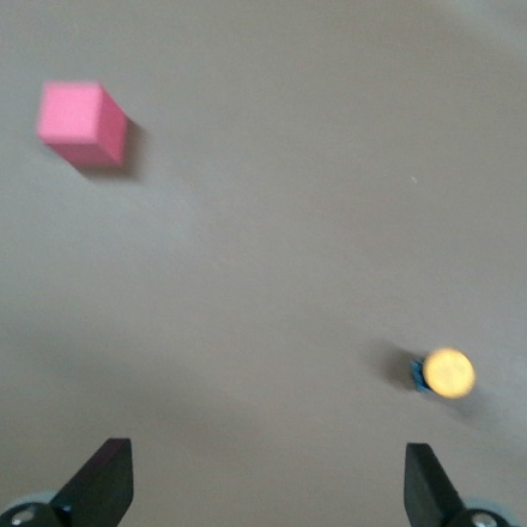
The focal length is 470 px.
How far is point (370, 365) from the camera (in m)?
0.455
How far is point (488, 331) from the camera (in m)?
0.452
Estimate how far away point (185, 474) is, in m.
0.453
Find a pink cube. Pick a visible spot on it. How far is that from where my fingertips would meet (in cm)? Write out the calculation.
Where the fingertips would meet: pixel (269, 468), depth ≈ 16.4 cm
Pink cube: pixel (83, 125), depth ≈ 45.1 cm
Forward = object depth - fingertip depth = 45.1 - 16.4 = 28.7 cm
Right of the fingertips ≈ -20.0 cm
Down from the fingertips ≈ -22.6 cm
Distance = sqrt(forward^2 + right^2 + down^2) = sqrt(28.7^2 + (-20.0)^2 + (-22.6)^2) = 41.6 cm
